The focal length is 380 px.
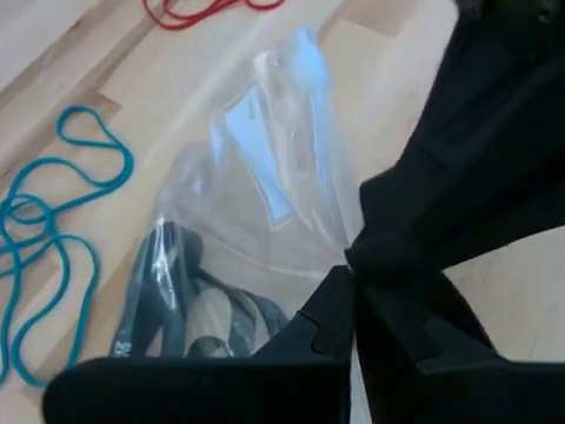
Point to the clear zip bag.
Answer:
(266, 224)

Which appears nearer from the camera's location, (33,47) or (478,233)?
(478,233)

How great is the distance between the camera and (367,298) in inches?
3.10

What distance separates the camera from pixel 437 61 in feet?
0.82

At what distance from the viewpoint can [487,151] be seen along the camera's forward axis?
0.269 ft

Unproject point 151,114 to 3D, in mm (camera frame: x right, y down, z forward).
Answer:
(-86, -64, 255)

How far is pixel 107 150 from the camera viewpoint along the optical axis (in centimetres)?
24.8

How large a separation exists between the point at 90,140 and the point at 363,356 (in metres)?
0.23

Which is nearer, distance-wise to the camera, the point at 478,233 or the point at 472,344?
the point at 472,344

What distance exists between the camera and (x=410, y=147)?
11.0 centimetres

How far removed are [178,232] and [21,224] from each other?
0.315 feet

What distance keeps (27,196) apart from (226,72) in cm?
14.4

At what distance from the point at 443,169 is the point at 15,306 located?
0.23 meters

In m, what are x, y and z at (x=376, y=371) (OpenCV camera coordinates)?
(0.017, 0.029, 0.069)

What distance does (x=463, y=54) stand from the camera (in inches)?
3.97

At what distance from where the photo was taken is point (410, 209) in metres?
0.10

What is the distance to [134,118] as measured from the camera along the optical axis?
256 mm

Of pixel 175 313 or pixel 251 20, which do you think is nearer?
pixel 175 313
